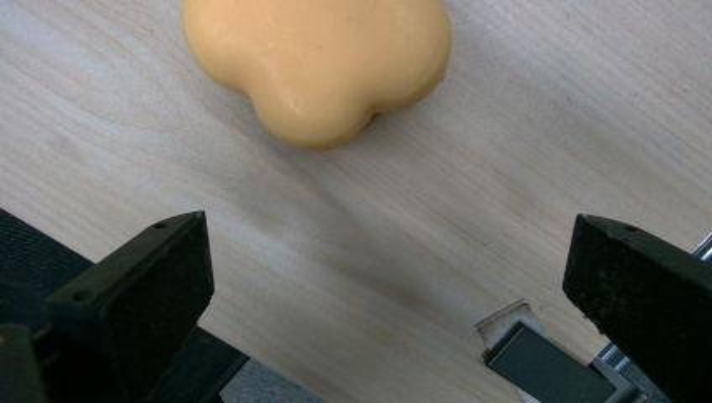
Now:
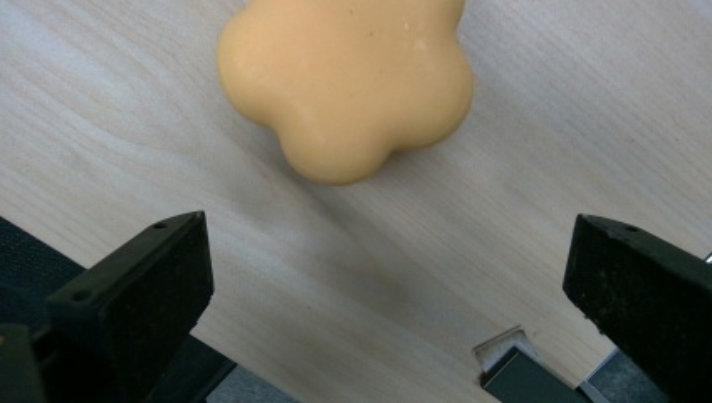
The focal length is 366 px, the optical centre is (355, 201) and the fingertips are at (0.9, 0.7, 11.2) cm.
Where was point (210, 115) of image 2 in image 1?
[191, 90]
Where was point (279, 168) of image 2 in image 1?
[262, 141]
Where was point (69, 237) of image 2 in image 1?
[60, 222]
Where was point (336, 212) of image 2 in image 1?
[323, 184]
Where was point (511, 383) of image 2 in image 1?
[517, 360]
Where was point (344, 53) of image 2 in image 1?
[309, 2]
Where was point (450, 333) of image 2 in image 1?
[450, 309]
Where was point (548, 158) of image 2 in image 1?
[544, 118]
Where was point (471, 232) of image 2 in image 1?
[466, 201]
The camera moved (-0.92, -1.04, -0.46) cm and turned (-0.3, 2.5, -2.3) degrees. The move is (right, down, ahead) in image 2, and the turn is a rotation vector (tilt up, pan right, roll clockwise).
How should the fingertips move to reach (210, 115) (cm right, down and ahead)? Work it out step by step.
In image 1: (191, 90)
Lens distortion: small
Without the rotation = (191, 90) rotated by (0.3, -2.5, 2.3) degrees = (176, 79)
Shift in y = 79 − 115 = -36 px
Pixels from centre = 79 − 201 = -122 px
Depth = (focal length × move down − pixels from centre × move ahead) ÷ shift = (366 × (-1.04) − (-122) × (-0.46)) ÷ (-36) = (-380.64 − 56.12) ÷ (-36) = -436.76 ÷ (-36) = 12.1 cm
Right of the camera = (x − centre x) × depth ÷ focal length = (210 − 355) × 12.1 ÷ 366 = -4.8 cm
Down from the camera = (y − centre y) × depth ÷ focal length = (115 − 201) × 12.1 ÷ 366 = -2.8 cm
Offset = (right, down, depth) − fingertips = (-4.8, -2.8, 12.1) − (0.9, 0.7, 11.2) = (-5.7, -3.5, 0.9) cm
Between the fingers? no
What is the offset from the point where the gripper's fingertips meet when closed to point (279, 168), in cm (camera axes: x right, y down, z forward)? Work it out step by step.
In image 1: (262, 141)
Lens distortion: small
Without the rotation = (262, 141) rotated by (0.3, -2.5, 2.3) degrees = (247, 134)
Shift in y = 134 − 168 = -34 px
Pixels from centre = 134 − 201 = -67 px
Depth = (focal length × move down − pixels from centre × move ahead) ÷ shift = (366 × (-1.04) − (-67) × (-0.46)) ÷ (-34) = (-380.64 − 30.82) ÷ (-34) = -411.46 ÷ (-34) = 12.1 cm
Right of the camera = (x − centre x) × depth ÷ focal length = (279 − 355) × 12.1 ÷ 366 = -2.5 cm
Down from the camera = (y − centre y) × depth ÷ focal length = (168 − 201) × 12.1 ÷ 366 = -1.1 cm
Offset = (right, down, depth) − fingertips = (-2.5, -1.1, 12.1) − (0.9, 0.7, 11.2) = (-3.4, -1.8, 0.9) cm
Between the fingers? maybe
